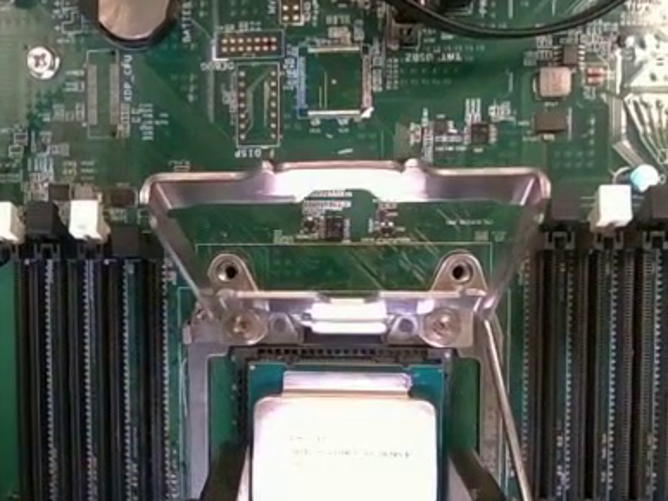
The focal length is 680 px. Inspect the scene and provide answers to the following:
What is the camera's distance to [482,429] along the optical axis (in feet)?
0.54

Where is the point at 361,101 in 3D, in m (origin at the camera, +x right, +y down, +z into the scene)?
(0.006, -0.036, 0.168)

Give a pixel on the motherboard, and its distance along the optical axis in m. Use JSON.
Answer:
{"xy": [428, 90], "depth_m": 0.168}

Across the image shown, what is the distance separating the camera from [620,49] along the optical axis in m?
0.17

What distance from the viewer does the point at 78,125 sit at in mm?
170

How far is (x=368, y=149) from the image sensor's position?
0.17 metres

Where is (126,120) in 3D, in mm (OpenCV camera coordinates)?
(-52, -33, 170)

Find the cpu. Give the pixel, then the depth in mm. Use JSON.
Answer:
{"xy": [346, 484], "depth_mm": 150}

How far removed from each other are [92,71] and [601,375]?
0.14 m

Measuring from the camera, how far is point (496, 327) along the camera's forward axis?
0.542 ft

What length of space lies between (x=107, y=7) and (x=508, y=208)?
10.8cm

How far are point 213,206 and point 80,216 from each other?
0.03m

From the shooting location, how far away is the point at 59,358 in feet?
0.55

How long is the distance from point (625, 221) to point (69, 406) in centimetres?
13.8

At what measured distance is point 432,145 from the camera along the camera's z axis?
0.551 feet

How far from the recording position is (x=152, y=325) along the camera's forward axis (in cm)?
16.7

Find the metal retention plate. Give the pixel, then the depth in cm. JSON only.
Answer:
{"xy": [340, 220], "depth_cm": 16.8}
